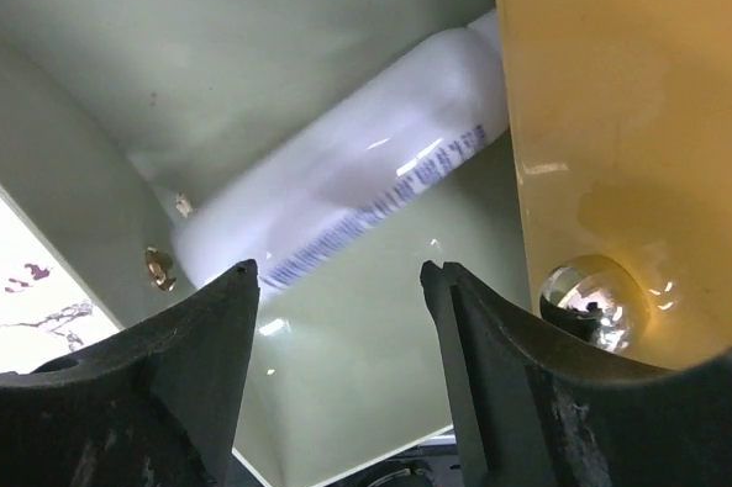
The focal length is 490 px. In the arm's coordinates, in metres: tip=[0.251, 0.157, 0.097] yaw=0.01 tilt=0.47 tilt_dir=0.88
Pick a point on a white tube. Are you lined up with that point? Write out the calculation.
White tube: pixel (353, 178)
Where the gripper would land: (332, 237)
Offset right in the image ≈ 0.009 m
Offset up in the image ≈ 0.020 m
Image right, in the arm's axes = (cos(yaw), sin(yaw)) = (cos(0.01), sin(0.01)) = (1.000, 0.010)
Image up, in the arm's axes = (-sin(yaw), cos(yaw)) = (-0.010, 1.000)
Move = offset right × image right + offset up × image up = 0.009 × (1.000, 0.010) + 0.020 × (-0.010, 1.000) = (0.009, 0.020) m
New position = tip + move = (0.251, 0.157) + (0.009, 0.020) = (0.260, 0.177) m
Length of the move = √(0.009² + 0.020²) = 0.022 m
Lined up (within 0.02 m)? 0.022 ≥ 0.02, so no
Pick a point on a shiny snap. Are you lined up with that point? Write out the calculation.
Shiny snap: pixel (584, 301)
Where the gripper would land: (332, 237)
Offset right in the image ≈ 0.037 m
Offset up in the image ≈ 0.022 m (as if seen from straight overhead; perspective puts the point's pixel below the landing spot)
Image right, in the arm's axes = (cos(yaw), sin(yaw)) = (cos(0.01), sin(0.01)) = (1.000, 0.010)
Image up, in the arm's axes = (-sin(yaw), cos(yaw)) = (-0.010, 1.000)
Move = offset right × image right + offset up × image up = 0.037 × (1.000, 0.010) + 0.022 × (-0.010, 1.000) = (0.037, 0.022) m
New position = tip + move = (0.251, 0.157) + (0.037, 0.022) = (0.288, 0.179) m
Length of the move = √(0.037² + 0.022²) = 0.043 m
Lined up (within 0.02 m)? 0.043 ≥ 0.02, so no
